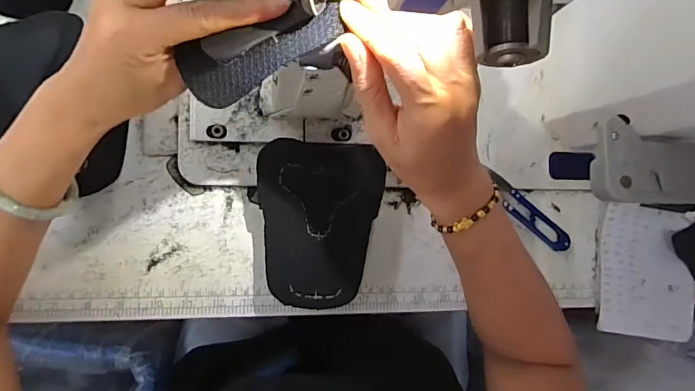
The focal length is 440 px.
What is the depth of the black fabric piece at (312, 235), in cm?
38.1
